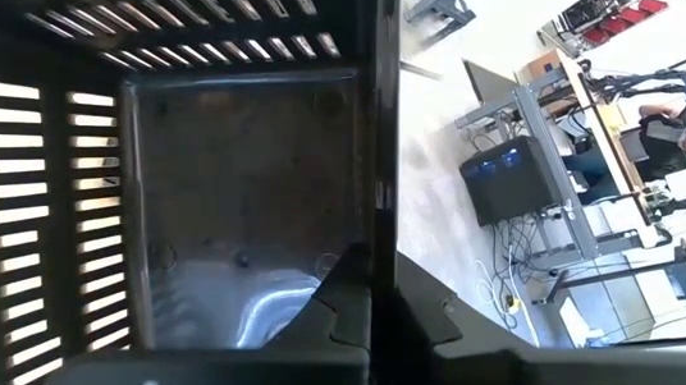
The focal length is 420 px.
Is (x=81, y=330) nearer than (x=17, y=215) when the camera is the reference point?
No

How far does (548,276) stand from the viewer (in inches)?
116.05

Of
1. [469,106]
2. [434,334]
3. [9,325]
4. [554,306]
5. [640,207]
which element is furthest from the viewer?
[469,106]

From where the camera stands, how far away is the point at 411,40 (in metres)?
3.000

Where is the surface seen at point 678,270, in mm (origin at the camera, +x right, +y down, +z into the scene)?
(1975, 462, 2523)

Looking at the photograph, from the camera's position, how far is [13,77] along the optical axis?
0.124 metres

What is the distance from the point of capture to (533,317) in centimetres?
270.3

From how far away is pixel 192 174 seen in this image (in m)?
0.171

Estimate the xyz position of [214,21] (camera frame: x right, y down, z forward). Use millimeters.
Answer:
(-39, -52, 126)

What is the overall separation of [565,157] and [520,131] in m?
0.553

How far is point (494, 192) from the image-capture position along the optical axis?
2.660 m

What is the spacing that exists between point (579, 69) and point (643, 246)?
1.108m

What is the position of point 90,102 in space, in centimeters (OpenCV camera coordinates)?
(-9.6, -3.4, 15.3)

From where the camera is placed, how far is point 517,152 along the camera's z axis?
2594 mm

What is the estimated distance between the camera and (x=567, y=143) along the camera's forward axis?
336.8 cm

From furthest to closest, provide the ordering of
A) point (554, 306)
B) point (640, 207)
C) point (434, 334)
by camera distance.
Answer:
point (554, 306), point (640, 207), point (434, 334)

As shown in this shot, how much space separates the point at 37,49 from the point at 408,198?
2.124 metres

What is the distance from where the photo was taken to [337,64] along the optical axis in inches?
6.17

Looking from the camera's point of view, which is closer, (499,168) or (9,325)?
(9,325)

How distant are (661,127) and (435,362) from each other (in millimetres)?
3079

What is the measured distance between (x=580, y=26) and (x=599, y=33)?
176 mm

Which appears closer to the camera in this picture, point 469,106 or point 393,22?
point 393,22

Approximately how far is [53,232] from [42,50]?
6.2 centimetres
